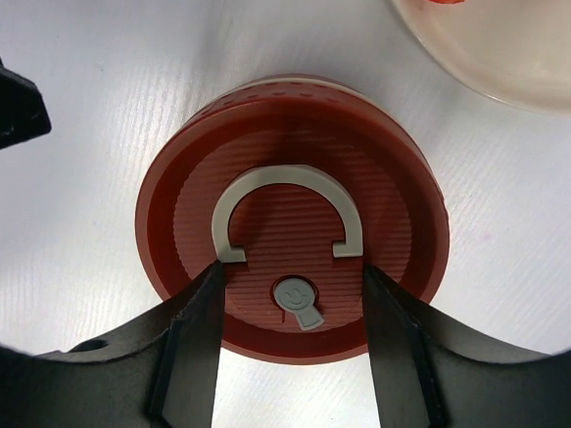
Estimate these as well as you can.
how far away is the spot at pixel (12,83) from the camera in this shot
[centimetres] The camera is 9.0 cm from the spot at pixel (12,83).
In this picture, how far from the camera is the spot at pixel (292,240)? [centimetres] I'd say 13.8 cm.
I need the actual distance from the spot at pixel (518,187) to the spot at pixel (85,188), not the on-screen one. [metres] About 0.225 m.
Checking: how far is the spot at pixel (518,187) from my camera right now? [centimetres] The spot at pixel (518,187) sits about 19.1 cm away.
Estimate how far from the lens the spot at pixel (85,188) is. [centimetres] 20.5 cm or so.
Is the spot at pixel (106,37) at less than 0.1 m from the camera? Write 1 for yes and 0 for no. 0
